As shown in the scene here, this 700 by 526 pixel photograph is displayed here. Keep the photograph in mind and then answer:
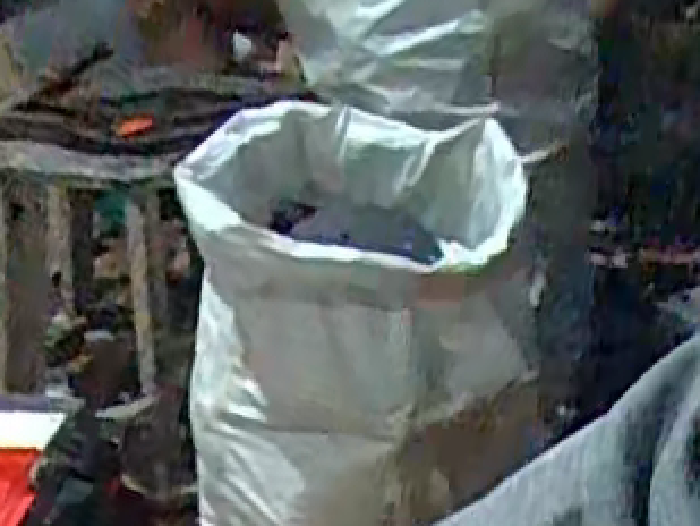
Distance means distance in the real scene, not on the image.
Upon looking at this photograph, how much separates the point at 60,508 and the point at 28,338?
444 mm

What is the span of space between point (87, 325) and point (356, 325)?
62.7cm

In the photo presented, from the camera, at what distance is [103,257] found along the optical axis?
68.77 inches

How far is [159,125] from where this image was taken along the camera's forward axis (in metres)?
1.615

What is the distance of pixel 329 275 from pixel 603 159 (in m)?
0.606

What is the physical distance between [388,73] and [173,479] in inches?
17.77

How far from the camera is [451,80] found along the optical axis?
4.466 ft

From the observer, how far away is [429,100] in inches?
53.40

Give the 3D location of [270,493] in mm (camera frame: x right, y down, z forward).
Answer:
(-70, 203, 1174)

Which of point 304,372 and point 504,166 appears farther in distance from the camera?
point 504,166

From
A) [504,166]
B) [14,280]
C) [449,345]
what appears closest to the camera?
[449,345]

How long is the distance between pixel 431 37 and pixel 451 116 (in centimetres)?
8.9

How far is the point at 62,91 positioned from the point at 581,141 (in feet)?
1.895

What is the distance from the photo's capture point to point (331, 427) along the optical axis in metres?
1.136

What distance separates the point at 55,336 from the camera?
5.263 feet

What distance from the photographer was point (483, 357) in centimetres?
112.9

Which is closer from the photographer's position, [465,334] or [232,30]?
[465,334]

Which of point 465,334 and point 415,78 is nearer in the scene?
point 465,334

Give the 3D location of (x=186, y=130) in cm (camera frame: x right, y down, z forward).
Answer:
(-19.5, -15.8, 159.7)

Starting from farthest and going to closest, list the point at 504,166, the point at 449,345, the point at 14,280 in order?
1. the point at 14,280
2. the point at 504,166
3. the point at 449,345

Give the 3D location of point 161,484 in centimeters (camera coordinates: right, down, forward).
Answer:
(-18.6, 21.8, 131.2)

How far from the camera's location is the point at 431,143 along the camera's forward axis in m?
1.311

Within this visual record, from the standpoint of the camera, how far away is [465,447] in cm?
117.7
